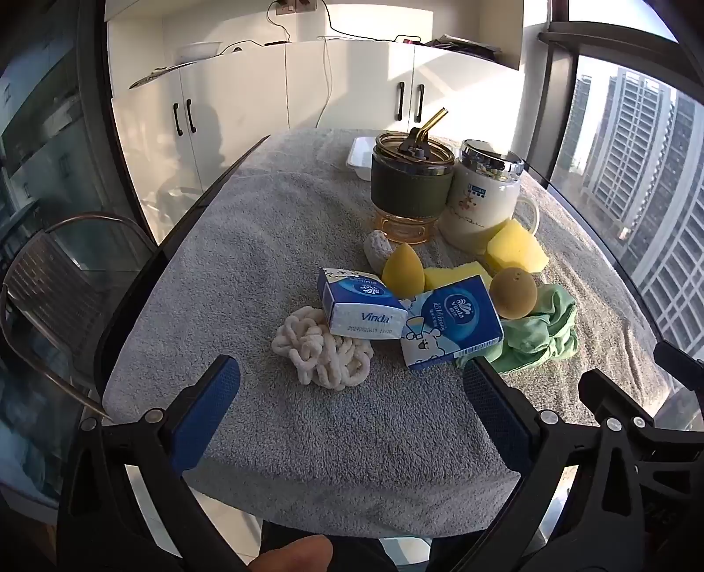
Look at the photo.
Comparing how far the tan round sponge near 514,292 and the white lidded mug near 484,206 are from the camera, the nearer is the tan round sponge.
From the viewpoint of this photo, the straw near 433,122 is 9.1 inches away.
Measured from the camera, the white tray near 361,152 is 19.1 inches away.
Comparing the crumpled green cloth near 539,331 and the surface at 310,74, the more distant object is the surface at 310,74.
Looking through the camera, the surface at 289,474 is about 5.6 inches away.
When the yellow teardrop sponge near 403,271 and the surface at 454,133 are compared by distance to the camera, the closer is the yellow teardrop sponge near 403,271.
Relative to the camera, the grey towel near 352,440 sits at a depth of 6.4 inches.
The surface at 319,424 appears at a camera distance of 6.7 inches.
